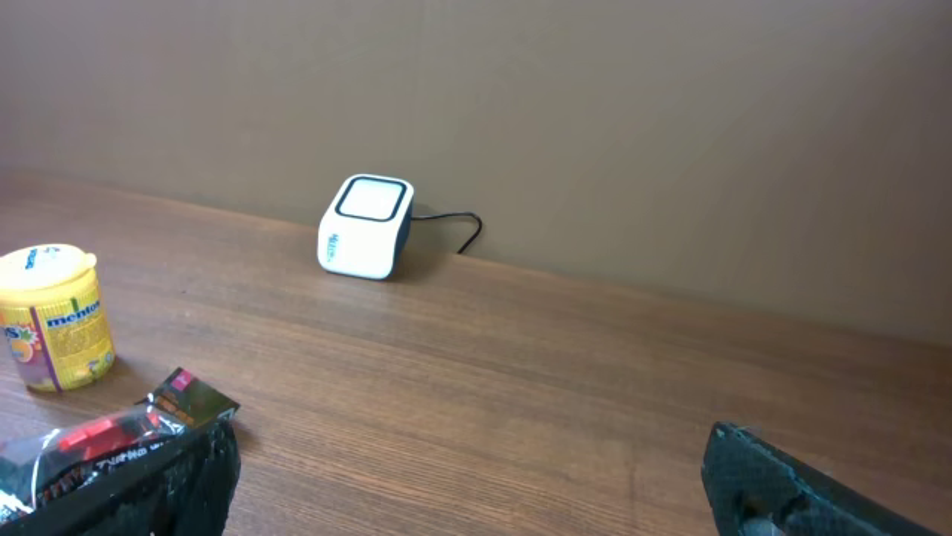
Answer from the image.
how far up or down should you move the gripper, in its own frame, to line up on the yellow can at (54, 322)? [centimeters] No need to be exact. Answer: down by 10
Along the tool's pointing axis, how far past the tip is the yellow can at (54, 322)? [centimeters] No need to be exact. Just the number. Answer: 20
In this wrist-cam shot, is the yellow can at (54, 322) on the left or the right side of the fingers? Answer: left
